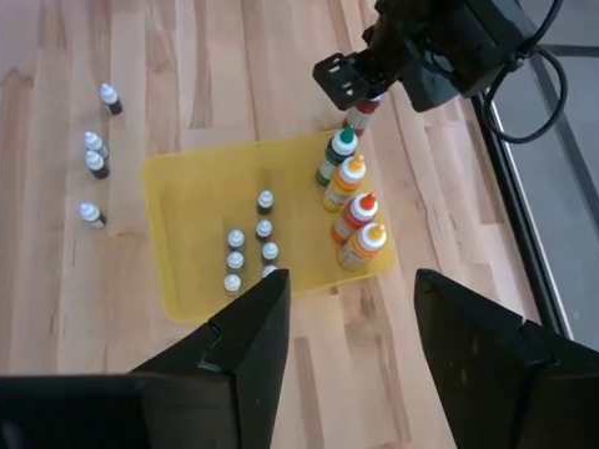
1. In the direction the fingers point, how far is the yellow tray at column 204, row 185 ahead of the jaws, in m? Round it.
0.40
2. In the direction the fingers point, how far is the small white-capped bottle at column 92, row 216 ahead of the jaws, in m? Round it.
0.32
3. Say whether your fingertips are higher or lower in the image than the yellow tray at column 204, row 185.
lower
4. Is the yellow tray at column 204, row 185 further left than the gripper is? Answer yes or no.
yes
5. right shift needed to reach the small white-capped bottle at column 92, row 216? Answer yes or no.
no
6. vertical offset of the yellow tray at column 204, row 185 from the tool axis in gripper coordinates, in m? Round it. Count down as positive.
0.08
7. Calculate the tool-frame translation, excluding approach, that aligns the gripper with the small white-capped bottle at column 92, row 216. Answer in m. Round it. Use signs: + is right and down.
(-0.26, 0.09)
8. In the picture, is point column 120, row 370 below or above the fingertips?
below
